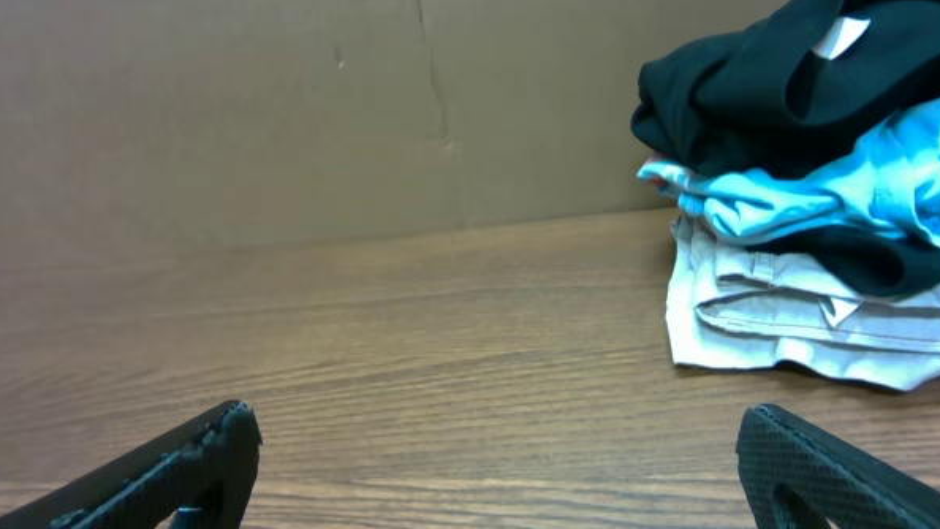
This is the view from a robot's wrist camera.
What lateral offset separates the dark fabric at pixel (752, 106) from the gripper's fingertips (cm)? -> right: 15.2 cm
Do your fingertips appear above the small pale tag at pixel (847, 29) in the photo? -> no
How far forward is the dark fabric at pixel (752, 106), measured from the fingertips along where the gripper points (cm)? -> 24.3 cm
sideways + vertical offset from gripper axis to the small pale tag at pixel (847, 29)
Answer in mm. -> right: 207 mm / up: 61 mm
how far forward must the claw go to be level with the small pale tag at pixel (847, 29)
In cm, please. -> 25.7 cm
